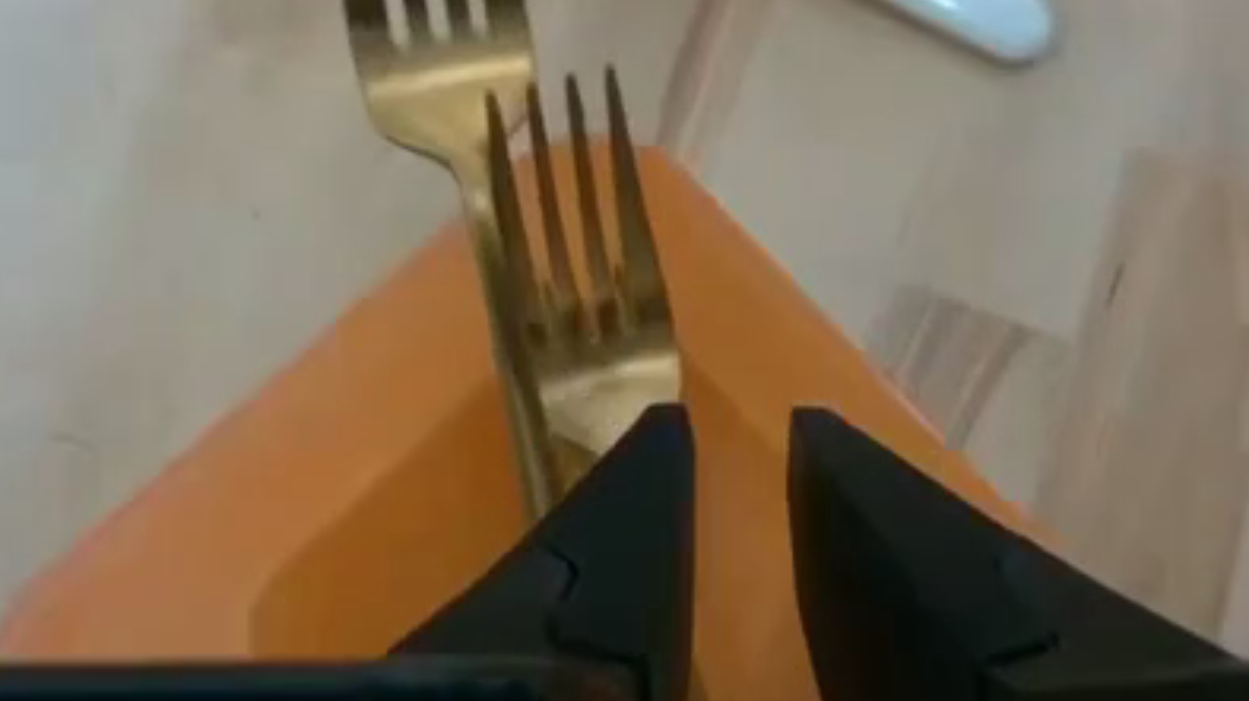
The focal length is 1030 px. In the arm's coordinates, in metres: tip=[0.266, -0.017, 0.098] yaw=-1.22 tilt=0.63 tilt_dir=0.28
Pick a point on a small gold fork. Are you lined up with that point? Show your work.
Small gold fork: at (610, 379)
Spot straight below the gripper: (674, 502)
Offset right in the image ≈ -0.014 m
Offset up in the image ≈ 0.015 m
Image right, in the arm's axes = (cos(yaw), sin(yaw)) = (cos(-1.22), sin(-1.22)) = (0.344, -0.939)
Image up, in the arm's axes = (-sin(yaw), cos(yaw)) = (0.939, 0.344)
Move = offset right × image right + offset up × image up = -0.014 × (0.344, -0.939) + 0.015 × (0.939, 0.344) = (0.009, 0.018) m
New position = tip + move = (0.266, -0.017) + (0.009, 0.018) = (0.275, 0.001) m
Length of the move = √(0.009² + 0.018²) = 0.02012 m
Lined up (within 0.02 m)? 0.02012 ≥ 0.02, so no
